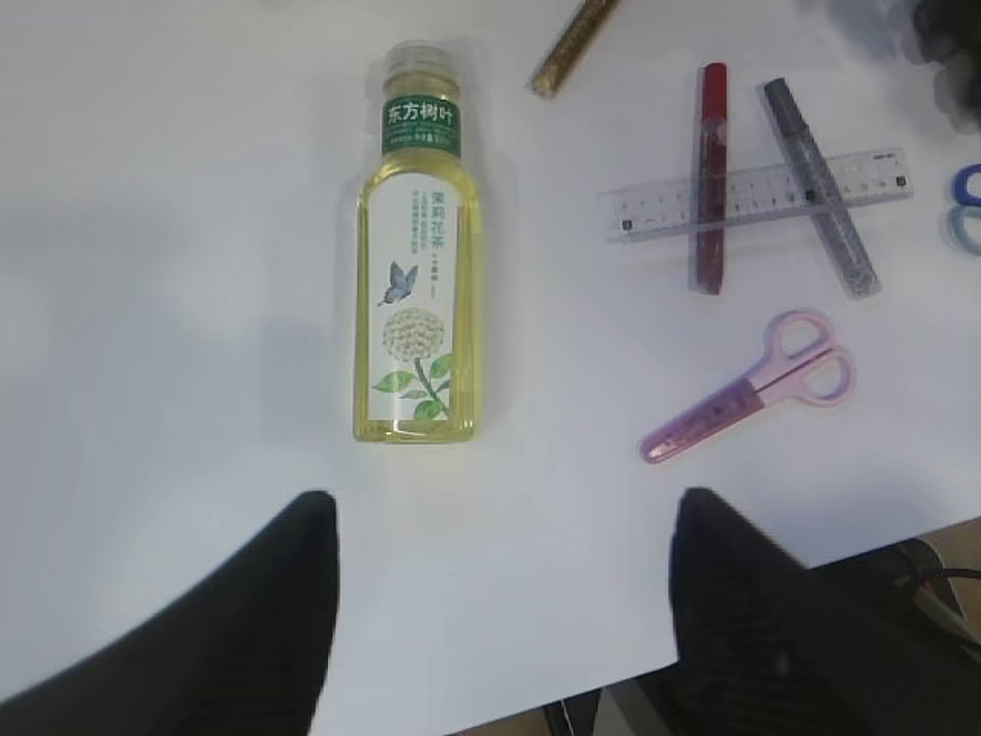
**Question:** For a 10 cm opening, is the bottle at pixel (417, 261) narrow enough?
**Answer:** Yes

**Question:** Guess the length of the bottle at pixel (417, 261). (Unit: centimetres) Digits only.
**Answer:** 20.1

